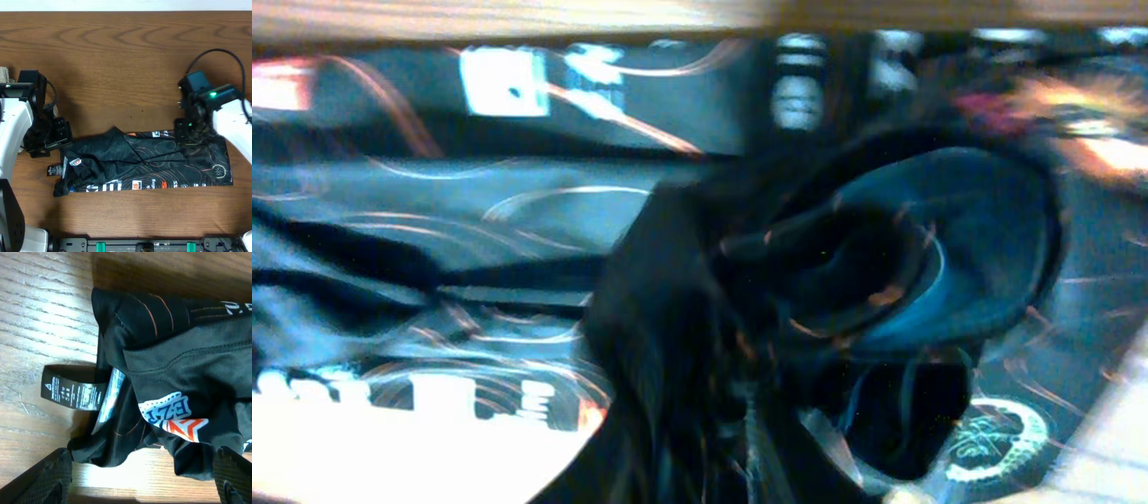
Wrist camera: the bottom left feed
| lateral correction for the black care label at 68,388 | Left by 54 mm. |
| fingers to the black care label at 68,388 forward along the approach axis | 76 mm. |
